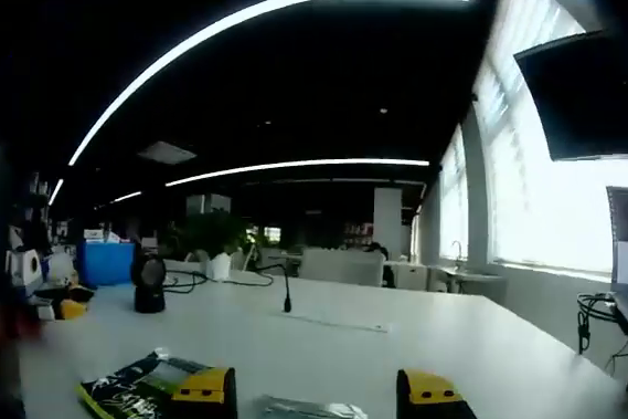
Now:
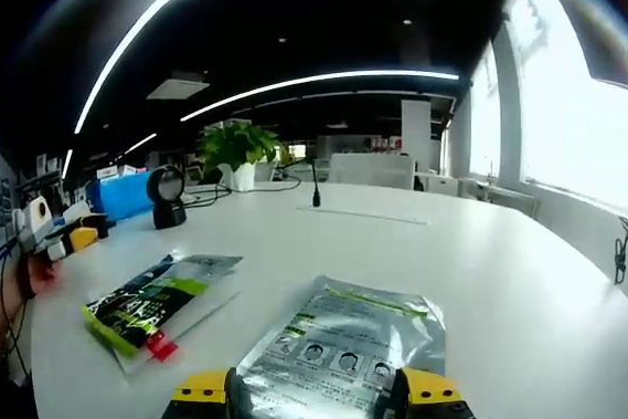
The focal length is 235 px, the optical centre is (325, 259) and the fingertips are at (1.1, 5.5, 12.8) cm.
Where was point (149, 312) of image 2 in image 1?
[146, 411]
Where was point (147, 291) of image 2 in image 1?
[139, 387]
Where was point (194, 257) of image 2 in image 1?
[178, 361]
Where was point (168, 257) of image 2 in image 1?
[153, 353]
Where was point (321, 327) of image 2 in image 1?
out of view
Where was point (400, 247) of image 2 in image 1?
[361, 359]
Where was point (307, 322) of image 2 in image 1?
out of view
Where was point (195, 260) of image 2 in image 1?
[180, 365]
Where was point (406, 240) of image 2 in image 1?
[372, 351]
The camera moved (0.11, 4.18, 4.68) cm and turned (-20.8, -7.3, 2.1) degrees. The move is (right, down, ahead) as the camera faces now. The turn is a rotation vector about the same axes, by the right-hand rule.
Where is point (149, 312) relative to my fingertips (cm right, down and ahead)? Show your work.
Same point in image 1: (146, 411)
Lens distortion: too large to triangulate
Depth by eye ≈ 14.2 cm
Right of the camera ≈ -13.8 cm
Down from the camera ≈ 4.1 cm
Offset = (right, down, depth) − fingertips = (-13.8, 4.1, 14.2) − (1.1, 5.5, 12.8) = (-14.9, -1.4, 1.4) cm
Between the fingers? no
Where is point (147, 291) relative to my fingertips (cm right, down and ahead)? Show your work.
Same point in image 1: (139, 387)
Lens distortion: too large to triangulate
Depth by eye ≈ 17.0 cm
Right of the camera ≈ -16.6 cm
Down from the camera ≈ 2.9 cm
Offset = (right, down, depth) − fingertips = (-16.6, 2.9, 17.0) − (1.1, 5.5, 12.8) = (-17.7, -2.6, 4.2) cm
Between the fingers? no
